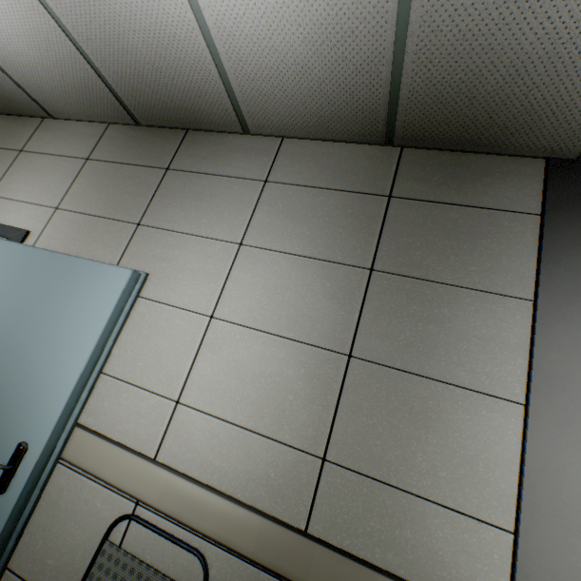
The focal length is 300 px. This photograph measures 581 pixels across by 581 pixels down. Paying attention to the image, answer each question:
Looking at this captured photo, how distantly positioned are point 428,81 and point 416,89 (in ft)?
0.22

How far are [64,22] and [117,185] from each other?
0.96 meters

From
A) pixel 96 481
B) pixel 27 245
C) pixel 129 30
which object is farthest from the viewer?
pixel 27 245

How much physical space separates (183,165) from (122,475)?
1988 mm

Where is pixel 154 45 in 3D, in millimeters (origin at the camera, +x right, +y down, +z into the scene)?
(-793, -1431, 1768)

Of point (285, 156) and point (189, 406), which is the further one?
point (285, 156)

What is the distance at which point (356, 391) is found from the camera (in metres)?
1.47

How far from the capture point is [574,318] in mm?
1361

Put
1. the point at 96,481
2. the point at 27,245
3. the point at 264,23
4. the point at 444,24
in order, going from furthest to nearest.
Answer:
the point at 27,245 → the point at 96,481 → the point at 264,23 → the point at 444,24

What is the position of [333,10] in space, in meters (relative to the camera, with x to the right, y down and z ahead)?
(0.19, -1.23, 1.33)

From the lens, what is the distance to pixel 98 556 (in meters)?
1.37

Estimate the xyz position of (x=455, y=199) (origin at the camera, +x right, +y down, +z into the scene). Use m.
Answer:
(0.93, -0.52, 1.71)

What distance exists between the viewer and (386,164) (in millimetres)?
1891

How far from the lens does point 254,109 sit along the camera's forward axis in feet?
6.50

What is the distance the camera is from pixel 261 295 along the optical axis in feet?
5.77

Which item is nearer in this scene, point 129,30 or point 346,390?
point 346,390

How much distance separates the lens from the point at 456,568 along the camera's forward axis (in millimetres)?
1179

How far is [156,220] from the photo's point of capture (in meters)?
2.13

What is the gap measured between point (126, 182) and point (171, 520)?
222 cm

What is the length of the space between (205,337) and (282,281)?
54 centimetres

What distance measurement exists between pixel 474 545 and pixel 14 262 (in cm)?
298

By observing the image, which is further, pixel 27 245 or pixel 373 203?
pixel 27 245

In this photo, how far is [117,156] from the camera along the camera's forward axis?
8.06 ft
